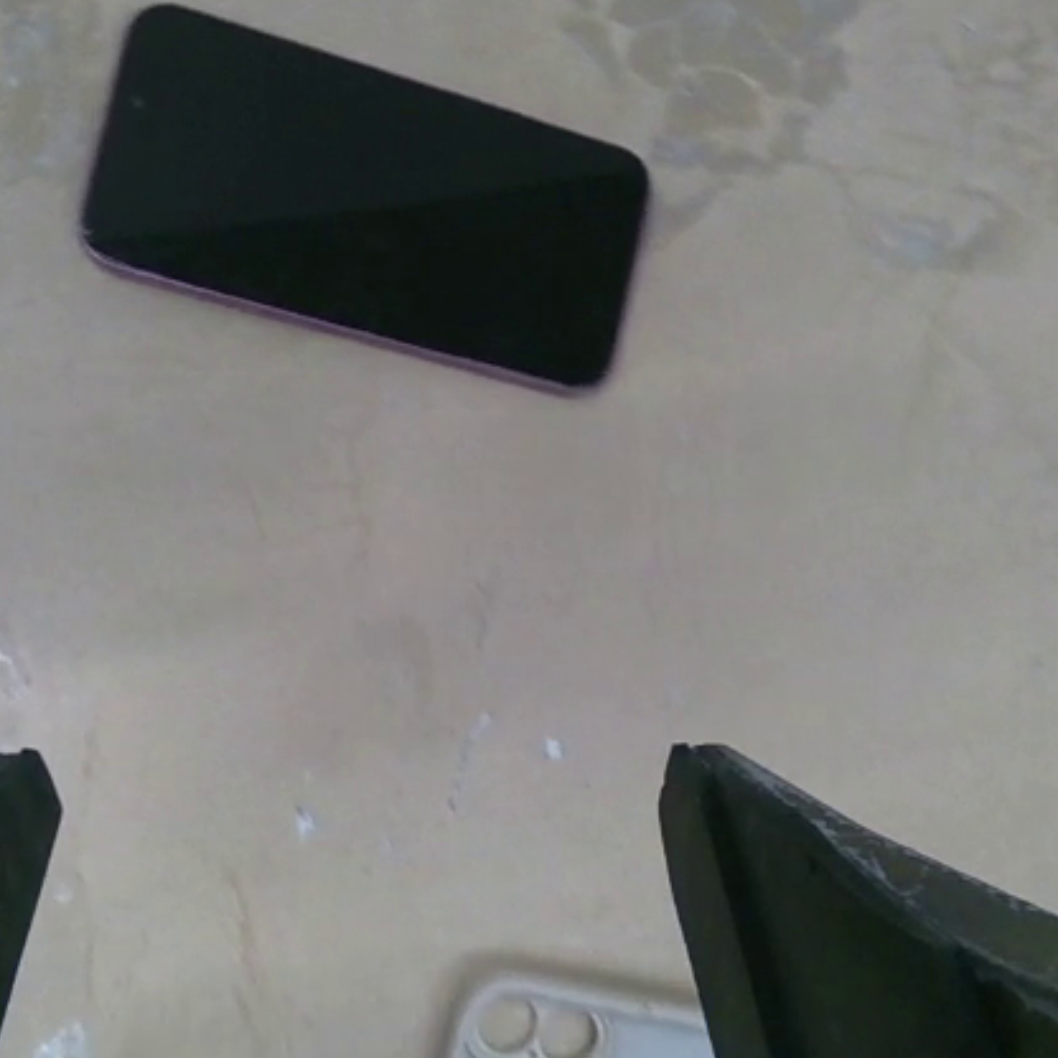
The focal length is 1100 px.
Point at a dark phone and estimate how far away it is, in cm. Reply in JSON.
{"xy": [329, 194], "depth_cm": 28.8}
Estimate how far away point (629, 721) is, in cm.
30.6
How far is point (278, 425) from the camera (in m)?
0.292
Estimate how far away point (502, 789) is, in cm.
29.9
